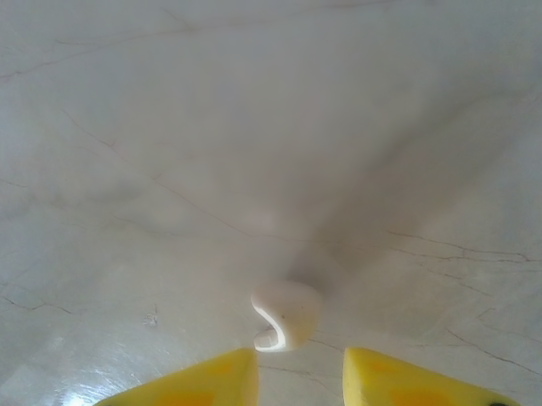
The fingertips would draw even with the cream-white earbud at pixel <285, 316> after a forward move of 0.7 cm.
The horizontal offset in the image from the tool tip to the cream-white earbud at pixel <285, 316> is 0.3 cm to the left.
